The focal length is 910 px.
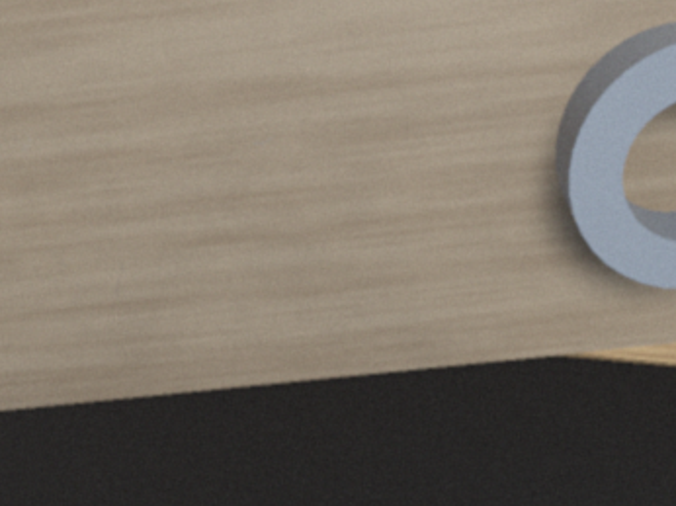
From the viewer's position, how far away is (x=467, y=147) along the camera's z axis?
0.21m

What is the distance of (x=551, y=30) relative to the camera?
198mm

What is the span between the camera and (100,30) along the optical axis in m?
0.20

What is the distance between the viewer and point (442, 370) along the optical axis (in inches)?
35.79

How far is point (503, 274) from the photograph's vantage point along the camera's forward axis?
221 millimetres

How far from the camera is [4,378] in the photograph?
0.24m
